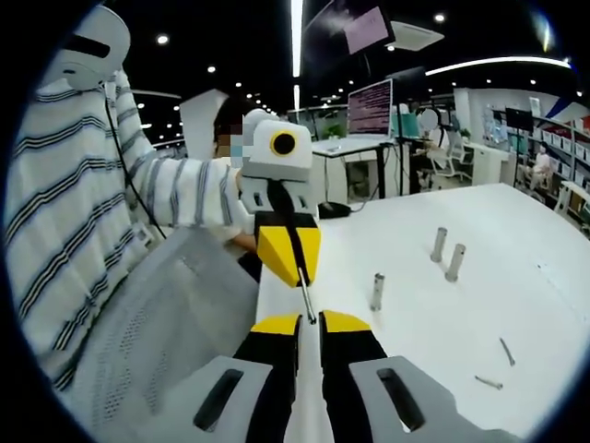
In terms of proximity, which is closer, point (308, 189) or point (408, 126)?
point (308, 189)

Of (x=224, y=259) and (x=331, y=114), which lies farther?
(x=331, y=114)

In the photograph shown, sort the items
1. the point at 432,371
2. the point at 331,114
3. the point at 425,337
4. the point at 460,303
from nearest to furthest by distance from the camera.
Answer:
the point at 432,371, the point at 425,337, the point at 460,303, the point at 331,114

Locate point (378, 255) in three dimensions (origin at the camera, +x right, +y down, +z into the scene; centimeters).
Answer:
(14.6, 5.7, 36.2)

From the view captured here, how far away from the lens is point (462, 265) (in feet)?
0.908

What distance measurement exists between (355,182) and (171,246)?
2.489m

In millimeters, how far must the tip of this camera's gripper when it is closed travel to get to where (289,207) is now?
104

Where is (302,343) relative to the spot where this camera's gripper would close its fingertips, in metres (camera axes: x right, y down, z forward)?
(-0.006, 0.092, 0.098)

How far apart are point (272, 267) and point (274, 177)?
0.107 m

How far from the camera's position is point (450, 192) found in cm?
57.8

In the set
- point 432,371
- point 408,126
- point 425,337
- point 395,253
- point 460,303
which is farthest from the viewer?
point 408,126

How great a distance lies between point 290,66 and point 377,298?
4.919m

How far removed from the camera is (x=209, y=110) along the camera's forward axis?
3509 mm

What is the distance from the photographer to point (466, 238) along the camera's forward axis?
33.9cm

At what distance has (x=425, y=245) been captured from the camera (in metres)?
0.354

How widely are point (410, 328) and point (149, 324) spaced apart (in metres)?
0.329

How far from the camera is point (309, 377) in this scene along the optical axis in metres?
0.177

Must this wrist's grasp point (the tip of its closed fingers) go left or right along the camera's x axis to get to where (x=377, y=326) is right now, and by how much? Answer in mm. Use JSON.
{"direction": "right", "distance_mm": 95}

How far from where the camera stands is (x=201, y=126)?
3666mm

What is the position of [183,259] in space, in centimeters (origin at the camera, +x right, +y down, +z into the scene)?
(-17.2, 4.8, 23.8)

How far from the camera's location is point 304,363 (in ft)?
0.645

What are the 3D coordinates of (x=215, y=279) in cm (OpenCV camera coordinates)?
(-13.9, 8.2, 27.5)

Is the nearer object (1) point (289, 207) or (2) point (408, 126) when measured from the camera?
(1) point (289, 207)

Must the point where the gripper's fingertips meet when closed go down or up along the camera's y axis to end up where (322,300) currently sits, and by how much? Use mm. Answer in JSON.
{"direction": "down", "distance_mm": 54}

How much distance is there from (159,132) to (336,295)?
6160 mm

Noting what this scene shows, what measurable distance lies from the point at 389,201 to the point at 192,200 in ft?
1.784

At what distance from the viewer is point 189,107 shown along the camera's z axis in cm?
341.0
